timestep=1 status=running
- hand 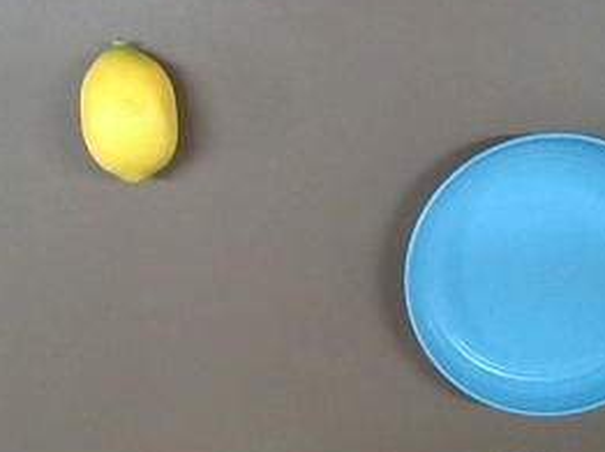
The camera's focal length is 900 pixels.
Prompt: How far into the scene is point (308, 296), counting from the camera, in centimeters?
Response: 64.3

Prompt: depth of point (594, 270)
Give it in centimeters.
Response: 62.7

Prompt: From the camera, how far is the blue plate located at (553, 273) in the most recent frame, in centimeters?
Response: 63.0

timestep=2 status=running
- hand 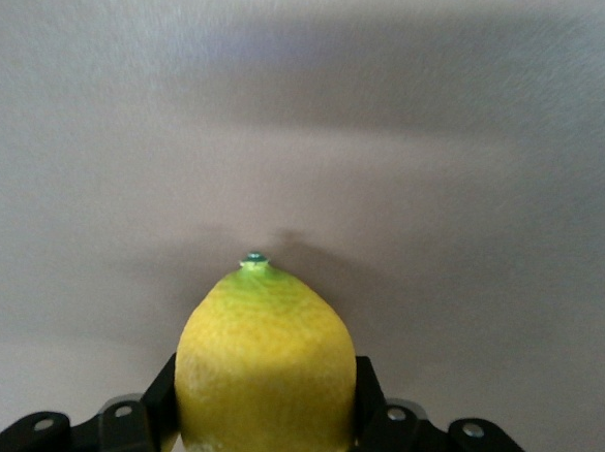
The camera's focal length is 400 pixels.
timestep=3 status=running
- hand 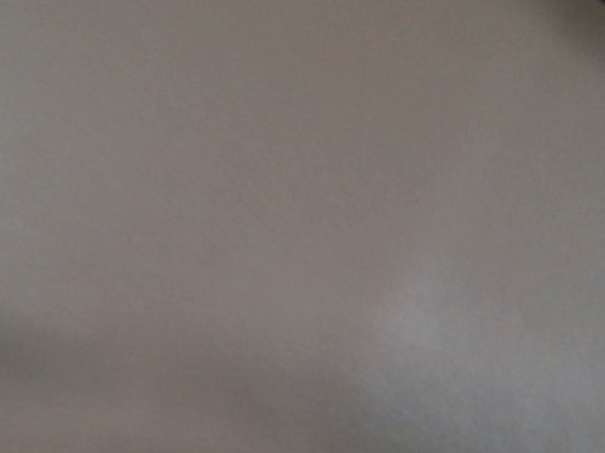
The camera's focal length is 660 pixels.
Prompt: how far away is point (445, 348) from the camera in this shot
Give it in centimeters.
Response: 31.9

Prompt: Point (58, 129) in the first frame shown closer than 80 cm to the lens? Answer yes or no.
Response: yes

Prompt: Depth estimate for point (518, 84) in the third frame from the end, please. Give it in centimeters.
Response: 60.6

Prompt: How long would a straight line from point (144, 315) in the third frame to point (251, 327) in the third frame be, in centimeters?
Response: 4.8

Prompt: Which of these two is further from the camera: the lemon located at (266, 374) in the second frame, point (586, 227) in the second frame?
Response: point (586, 227) in the second frame

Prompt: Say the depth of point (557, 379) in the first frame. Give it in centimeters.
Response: 64.2

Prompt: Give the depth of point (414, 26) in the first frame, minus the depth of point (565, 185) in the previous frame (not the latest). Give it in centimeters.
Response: 46.2

